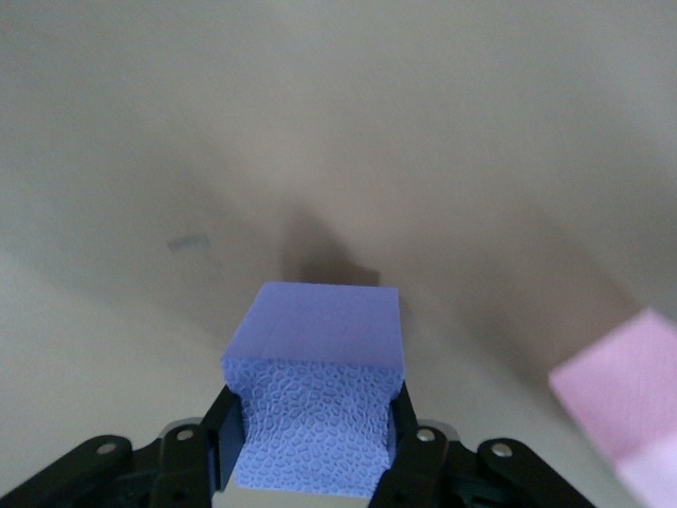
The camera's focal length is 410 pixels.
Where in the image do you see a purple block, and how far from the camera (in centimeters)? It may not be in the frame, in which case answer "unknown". (317, 360), 13.3 cm
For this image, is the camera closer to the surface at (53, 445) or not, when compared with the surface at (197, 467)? No.
